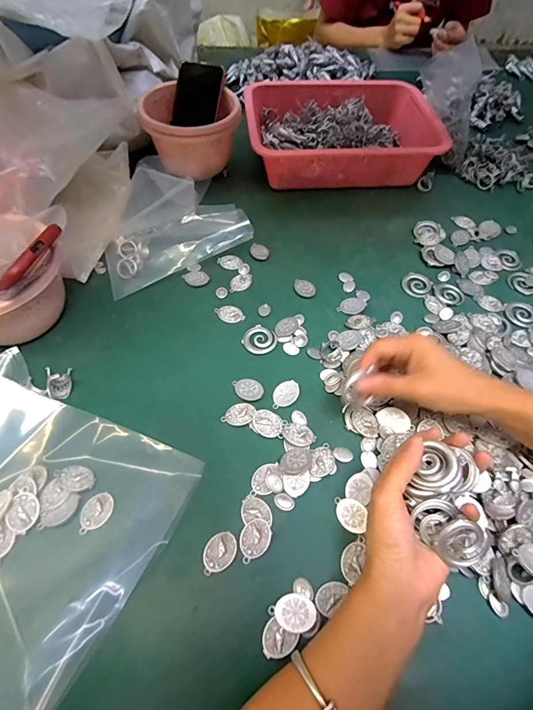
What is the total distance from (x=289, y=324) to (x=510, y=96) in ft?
2.484

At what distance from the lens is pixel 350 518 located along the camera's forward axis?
340mm

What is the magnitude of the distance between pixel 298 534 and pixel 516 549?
0.593 feet

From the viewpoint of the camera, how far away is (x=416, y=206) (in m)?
0.608

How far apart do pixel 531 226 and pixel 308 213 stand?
13.62 inches

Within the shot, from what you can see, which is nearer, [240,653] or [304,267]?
[240,653]

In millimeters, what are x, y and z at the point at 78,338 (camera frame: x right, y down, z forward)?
(-223, -19, 449)

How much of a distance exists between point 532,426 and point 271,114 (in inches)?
24.73

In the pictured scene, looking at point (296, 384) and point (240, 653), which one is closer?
point (240, 653)

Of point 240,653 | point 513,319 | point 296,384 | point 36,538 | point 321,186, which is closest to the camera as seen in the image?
point 240,653

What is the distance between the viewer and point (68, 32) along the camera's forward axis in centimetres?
48.5

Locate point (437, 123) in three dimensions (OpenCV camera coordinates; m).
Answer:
(0.270, -0.366, 0.599)

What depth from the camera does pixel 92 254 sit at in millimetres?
495

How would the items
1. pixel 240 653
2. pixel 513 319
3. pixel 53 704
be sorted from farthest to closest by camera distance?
pixel 513 319 → pixel 240 653 → pixel 53 704

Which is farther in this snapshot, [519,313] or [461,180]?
[461,180]

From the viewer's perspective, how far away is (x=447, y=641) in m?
0.302

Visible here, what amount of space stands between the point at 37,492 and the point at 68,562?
0.239 ft

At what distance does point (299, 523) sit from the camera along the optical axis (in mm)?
341

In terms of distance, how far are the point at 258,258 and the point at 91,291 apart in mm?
224

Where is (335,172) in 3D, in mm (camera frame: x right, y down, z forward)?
(107, -284, 590)

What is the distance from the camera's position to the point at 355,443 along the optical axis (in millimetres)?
383

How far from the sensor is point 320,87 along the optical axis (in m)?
0.719

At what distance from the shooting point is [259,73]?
0.791 meters
